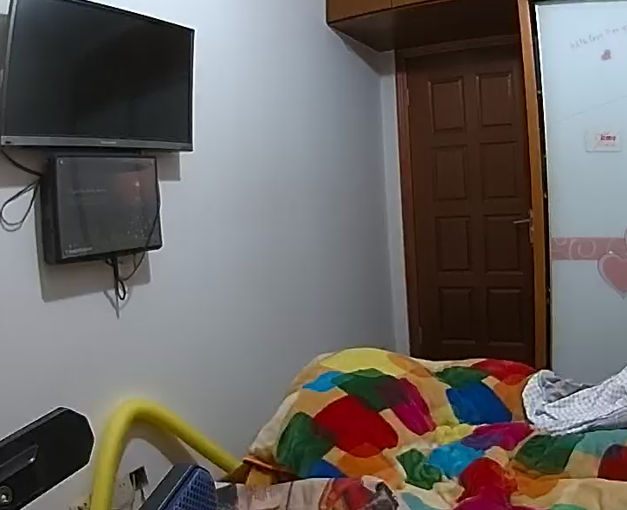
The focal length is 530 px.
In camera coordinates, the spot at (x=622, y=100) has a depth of 2.0 metres.
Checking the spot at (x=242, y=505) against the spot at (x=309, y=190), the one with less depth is the spot at (x=242, y=505).
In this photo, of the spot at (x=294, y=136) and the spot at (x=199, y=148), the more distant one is the spot at (x=294, y=136).
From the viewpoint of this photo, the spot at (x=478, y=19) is 2.6 metres away.
